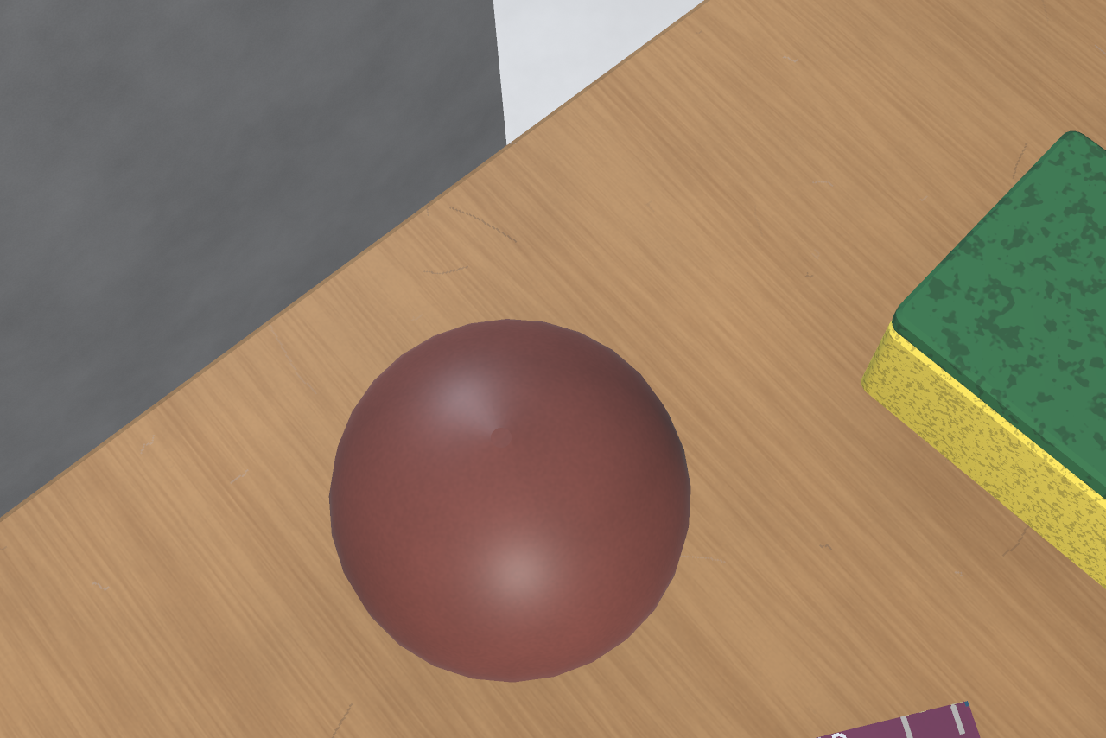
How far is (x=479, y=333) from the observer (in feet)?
0.794

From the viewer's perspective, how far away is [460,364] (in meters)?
0.234

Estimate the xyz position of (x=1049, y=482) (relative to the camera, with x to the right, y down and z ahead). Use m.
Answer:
(0.096, 0.022, 0.264)

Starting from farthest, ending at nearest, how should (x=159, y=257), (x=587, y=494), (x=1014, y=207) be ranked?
(x=159, y=257)
(x=1014, y=207)
(x=587, y=494)

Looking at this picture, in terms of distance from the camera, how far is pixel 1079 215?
0.885 ft

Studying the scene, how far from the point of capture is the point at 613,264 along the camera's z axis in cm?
31.0

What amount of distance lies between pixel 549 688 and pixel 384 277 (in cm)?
9.9

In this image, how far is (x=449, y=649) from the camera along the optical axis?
0.234 metres

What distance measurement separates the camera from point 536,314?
1.004ft

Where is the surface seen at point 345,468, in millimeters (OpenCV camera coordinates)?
(-36, 17, 238)

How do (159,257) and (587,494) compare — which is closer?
(587,494)

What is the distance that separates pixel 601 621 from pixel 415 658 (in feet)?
0.194

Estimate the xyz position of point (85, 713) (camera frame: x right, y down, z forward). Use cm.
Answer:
(-9.4, 6.9, 27.4)

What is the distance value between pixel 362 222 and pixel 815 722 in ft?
1.850

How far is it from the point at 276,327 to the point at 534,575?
0.362 ft

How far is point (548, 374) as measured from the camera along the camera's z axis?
0.760 ft

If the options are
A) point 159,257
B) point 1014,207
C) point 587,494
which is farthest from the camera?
point 159,257

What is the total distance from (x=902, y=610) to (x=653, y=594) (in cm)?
6.7

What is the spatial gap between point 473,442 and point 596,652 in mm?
46

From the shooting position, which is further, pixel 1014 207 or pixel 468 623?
pixel 1014 207

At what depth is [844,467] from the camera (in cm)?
29.1

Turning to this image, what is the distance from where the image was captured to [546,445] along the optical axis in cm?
22.4

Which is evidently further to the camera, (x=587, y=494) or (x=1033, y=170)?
(x=1033, y=170)
